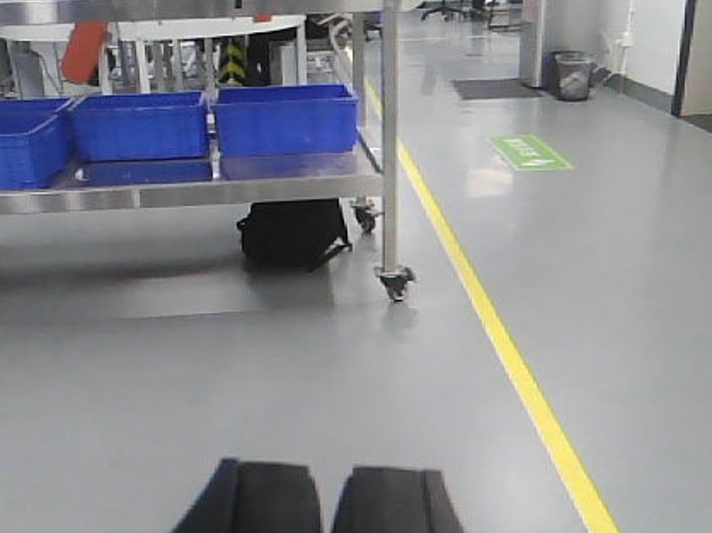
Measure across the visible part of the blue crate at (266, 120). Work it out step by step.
Real span ≈ 43.3 cm
Edge pixels: (217, 122), (357, 118)
Span in the image = sqrt((357 - 217)^2 + (122 - 118)^2) = 140 px
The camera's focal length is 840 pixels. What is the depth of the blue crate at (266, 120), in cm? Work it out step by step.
Depth = focal length * real span / span in the image = 840 * 43.3 / 140 = 259.8 cm
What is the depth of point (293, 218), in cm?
270.3
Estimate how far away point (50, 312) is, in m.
2.505
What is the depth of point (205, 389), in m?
2.042
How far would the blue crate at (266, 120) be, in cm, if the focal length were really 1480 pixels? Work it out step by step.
Depth = focal length * real span / span in the image = 1480 * 43.3 / 140 = 457.7 cm
